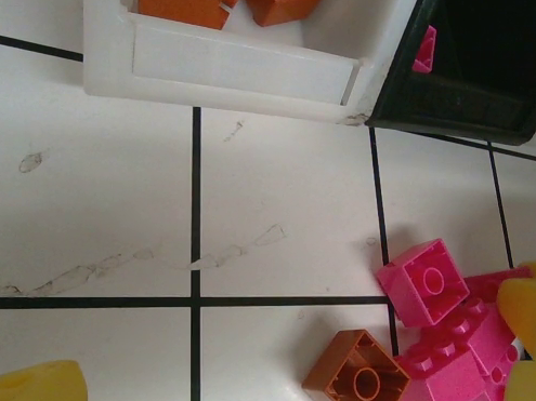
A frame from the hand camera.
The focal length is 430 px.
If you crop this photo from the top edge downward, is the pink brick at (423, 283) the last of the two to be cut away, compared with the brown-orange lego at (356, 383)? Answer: No
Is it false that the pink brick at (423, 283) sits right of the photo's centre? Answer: No
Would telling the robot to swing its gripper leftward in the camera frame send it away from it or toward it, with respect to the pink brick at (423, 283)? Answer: Away from it
